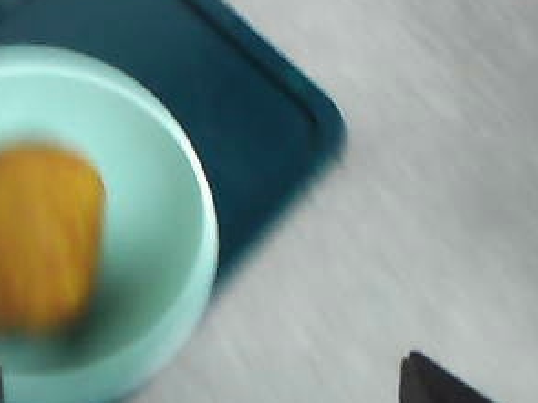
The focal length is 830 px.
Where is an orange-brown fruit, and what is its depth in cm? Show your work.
Pixel: (30, 237)
Edge pixels: (6, 333), (40, 143)
Size in the image = sqrt((40 - 6)^2 + (333 - 143)^2) = 193 px
True size ≈ 7.3 cm
Depth = focal length * true size / size in the image = 830 * 7.3 / 193 = 31.4 cm
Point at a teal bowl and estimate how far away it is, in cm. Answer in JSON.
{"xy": [159, 201], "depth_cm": 31.7}
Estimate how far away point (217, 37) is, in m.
0.39
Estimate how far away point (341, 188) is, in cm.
37.5
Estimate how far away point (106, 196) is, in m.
0.33
